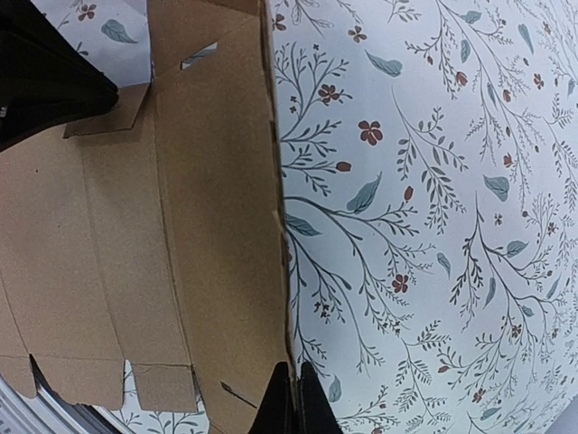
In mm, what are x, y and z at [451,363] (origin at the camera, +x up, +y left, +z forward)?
(-129, -139, 221)

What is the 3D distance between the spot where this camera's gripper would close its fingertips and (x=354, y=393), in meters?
0.15

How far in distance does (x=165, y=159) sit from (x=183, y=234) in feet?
0.14

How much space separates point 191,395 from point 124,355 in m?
0.06

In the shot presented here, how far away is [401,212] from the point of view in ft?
0.64

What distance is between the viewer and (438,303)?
0.21m

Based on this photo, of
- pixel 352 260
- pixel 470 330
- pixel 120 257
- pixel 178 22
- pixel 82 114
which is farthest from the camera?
pixel 470 330

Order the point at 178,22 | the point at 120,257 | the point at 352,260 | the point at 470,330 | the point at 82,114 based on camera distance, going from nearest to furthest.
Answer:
the point at 82,114 < the point at 178,22 < the point at 120,257 < the point at 352,260 < the point at 470,330

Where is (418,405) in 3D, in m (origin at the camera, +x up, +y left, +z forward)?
(-0.169, -0.114, 0.222)

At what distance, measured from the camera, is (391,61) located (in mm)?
184

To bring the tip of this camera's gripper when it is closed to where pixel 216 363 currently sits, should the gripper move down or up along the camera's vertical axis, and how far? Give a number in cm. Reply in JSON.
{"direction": "down", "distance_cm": 3.7}

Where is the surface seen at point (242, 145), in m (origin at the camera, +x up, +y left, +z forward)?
(0.030, 0.021, 0.129)

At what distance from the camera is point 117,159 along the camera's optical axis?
15.9 cm

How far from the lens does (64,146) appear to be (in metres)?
0.15

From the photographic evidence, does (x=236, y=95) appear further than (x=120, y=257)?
No

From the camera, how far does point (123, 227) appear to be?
0.17 metres

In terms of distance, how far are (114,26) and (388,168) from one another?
0.21m

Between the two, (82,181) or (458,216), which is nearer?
(82,181)

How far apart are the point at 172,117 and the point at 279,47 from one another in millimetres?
79

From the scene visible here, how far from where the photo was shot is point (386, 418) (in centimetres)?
21.7

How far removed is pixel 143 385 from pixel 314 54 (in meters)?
0.25

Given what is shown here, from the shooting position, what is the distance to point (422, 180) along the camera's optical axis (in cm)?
19.6

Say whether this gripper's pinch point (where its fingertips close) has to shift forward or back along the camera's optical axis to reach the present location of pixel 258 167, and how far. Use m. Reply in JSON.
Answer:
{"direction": "forward", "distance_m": 0.032}

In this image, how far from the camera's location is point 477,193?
20.5 centimetres

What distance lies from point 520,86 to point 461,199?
5.11 inches

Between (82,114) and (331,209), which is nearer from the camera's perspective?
(82,114)

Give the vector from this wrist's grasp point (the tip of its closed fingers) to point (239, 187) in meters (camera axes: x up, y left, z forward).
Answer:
(0.065, 0.023, 0.040)
